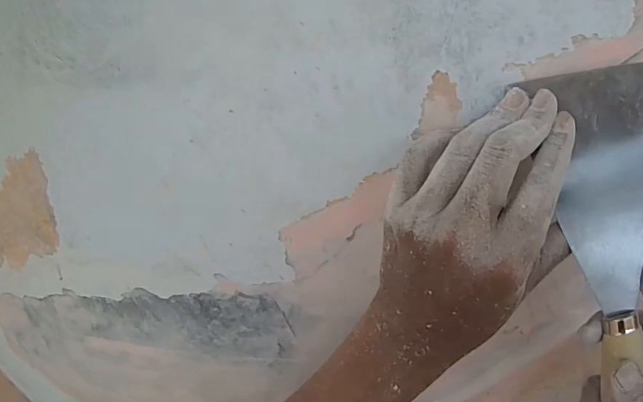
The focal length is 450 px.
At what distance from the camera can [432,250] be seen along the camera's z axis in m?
0.176

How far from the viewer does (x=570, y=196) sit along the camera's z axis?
7.26 inches

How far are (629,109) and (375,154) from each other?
0.130m

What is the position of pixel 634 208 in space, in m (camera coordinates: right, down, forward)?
(0.143, 0.004, 0.170)

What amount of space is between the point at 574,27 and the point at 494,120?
6.2 cm

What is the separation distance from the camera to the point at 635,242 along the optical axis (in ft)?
0.557

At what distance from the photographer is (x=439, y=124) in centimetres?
21.4

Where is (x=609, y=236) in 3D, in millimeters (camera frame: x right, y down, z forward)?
(131, 17, 175)

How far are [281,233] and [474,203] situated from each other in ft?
0.430

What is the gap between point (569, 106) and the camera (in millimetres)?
185

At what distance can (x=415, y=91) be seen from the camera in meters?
0.208

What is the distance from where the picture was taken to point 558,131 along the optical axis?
0.180 m

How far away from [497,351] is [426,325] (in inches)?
5.71

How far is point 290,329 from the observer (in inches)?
12.39

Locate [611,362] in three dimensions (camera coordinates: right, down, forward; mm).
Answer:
(130, 78, 166)

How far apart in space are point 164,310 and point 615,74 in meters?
0.336

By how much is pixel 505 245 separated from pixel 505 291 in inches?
0.78

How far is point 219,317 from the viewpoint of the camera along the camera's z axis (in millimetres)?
319
